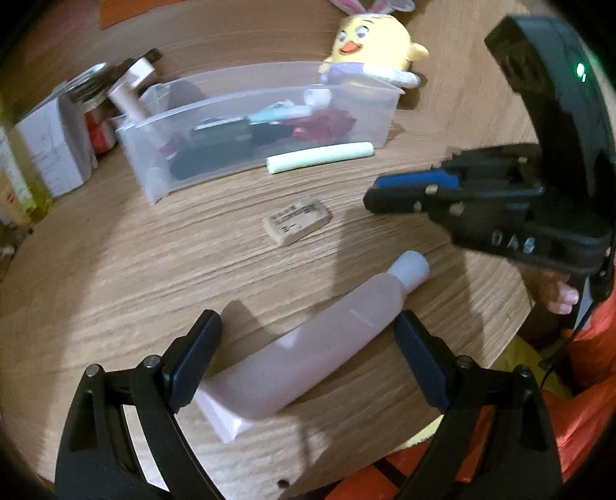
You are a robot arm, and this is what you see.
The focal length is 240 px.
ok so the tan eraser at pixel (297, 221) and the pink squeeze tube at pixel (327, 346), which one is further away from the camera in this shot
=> the tan eraser
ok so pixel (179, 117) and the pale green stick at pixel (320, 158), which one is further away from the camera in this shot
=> the pale green stick at pixel (320, 158)
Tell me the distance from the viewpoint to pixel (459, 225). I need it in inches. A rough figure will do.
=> 3 in
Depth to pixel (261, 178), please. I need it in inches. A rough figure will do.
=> 8 in
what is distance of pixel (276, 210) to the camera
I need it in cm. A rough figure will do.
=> 17 cm
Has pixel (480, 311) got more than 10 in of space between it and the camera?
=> nope
